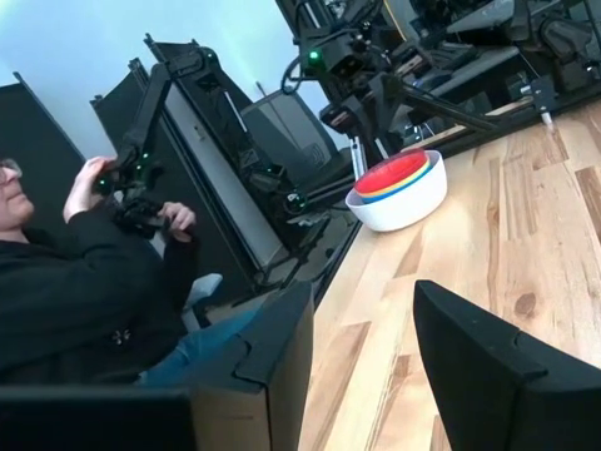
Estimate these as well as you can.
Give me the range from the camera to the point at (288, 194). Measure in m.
Maybe 0.992 m.

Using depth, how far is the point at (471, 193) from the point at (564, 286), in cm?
About 26.0 cm, straight-line.

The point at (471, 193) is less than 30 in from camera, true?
yes

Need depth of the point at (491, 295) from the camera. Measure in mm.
Around 366 mm.

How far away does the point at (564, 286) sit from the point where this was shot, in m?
I'd say 0.324 m.

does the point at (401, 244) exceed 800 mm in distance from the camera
no

